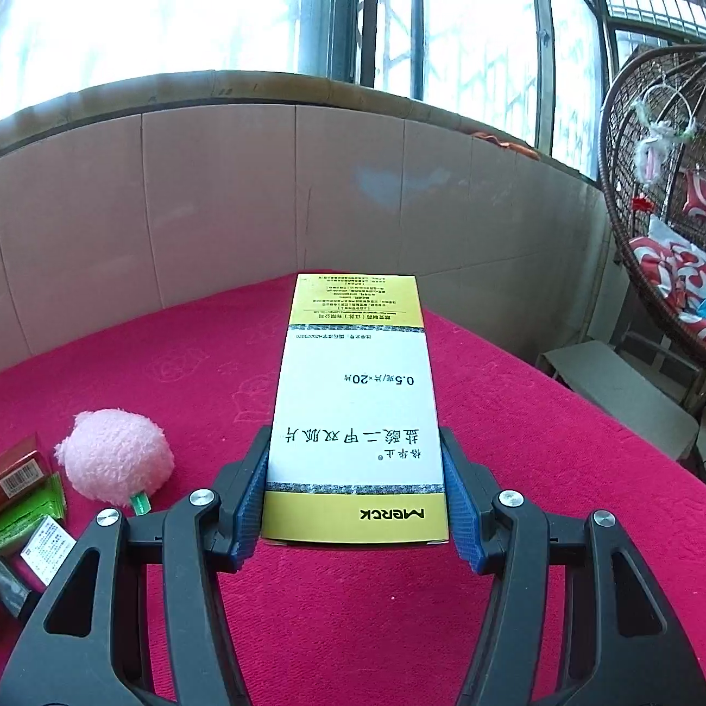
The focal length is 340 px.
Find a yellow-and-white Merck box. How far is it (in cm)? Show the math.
Pixel: (356, 418)
Edges: (274, 409), (436, 409)
Size in the image = 436 − 274 = 162 px
Real size ≈ 5.5 cm
Distance from the camera = focal length × real size ÷ size in the image = 340 × 5.5 ÷ 162 = 11.5 cm
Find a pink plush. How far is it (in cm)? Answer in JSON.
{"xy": [114, 454], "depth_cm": 13.7}
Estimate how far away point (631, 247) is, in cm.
57.0
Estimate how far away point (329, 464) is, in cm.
9.9
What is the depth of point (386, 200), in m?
0.50
